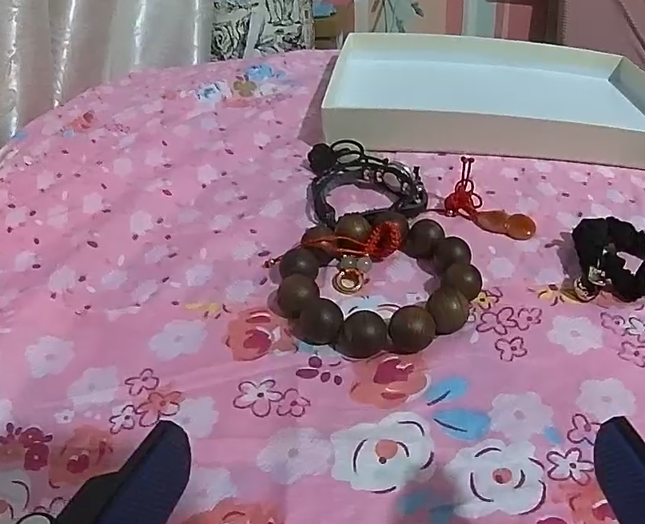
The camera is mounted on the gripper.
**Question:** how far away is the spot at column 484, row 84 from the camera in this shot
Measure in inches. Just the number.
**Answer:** 18.1

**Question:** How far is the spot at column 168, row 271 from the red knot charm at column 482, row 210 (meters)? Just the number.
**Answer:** 0.184

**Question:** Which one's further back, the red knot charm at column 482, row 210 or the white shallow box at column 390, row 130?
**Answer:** white shallow box

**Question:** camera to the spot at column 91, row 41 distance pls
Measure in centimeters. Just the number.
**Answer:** 56.8

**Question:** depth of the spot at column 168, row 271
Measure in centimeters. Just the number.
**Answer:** 25.8

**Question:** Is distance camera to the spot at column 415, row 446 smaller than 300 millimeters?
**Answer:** Yep

